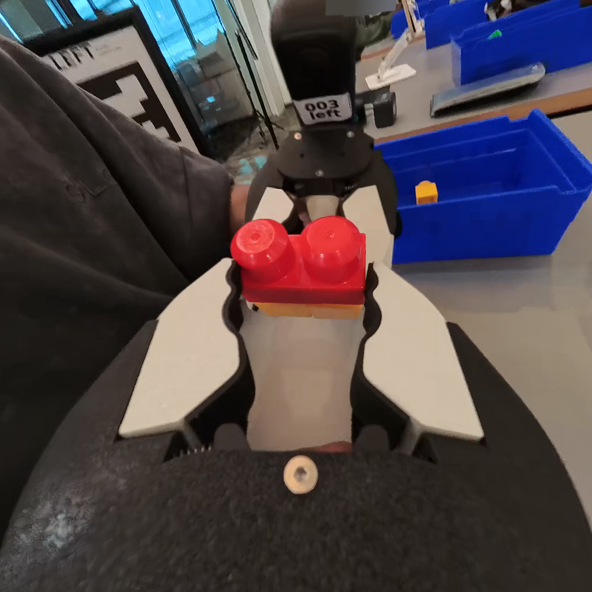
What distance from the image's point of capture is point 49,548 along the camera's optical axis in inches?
1.83

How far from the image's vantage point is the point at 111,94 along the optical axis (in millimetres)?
536

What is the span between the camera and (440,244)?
35.2 cm

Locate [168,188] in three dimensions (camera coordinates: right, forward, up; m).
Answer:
(-0.176, 0.378, 0.150)

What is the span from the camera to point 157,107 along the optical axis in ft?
1.884

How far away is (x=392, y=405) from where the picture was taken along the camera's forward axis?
66mm

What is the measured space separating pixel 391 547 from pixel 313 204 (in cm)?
20.6

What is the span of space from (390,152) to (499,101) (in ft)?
1.195

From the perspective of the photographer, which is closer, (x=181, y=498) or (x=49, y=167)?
(x=181, y=498)

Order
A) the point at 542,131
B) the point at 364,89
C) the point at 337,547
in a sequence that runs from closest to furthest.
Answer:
the point at 337,547 → the point at 542,131 → the point at 364,89

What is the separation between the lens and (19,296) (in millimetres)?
253

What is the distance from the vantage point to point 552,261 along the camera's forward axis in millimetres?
321

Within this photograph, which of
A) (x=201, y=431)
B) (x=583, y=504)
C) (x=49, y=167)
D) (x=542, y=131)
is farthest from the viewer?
(x=542, y=131)

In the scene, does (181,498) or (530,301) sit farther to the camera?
(530,301)

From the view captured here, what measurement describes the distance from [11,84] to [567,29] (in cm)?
95.5

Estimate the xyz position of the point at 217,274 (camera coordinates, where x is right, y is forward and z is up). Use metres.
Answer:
(-0.032, 0.113, 0.009)

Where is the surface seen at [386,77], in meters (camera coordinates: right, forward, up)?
(0.347, 1.004, 0.841)

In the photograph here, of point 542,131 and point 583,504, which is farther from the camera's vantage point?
point 542,131

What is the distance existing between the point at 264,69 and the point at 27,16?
2693 mm

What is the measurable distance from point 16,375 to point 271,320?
265mm

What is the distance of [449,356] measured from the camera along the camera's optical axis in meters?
0.077

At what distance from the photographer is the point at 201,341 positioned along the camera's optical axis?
0.083m

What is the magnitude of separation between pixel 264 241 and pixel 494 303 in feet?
1.027
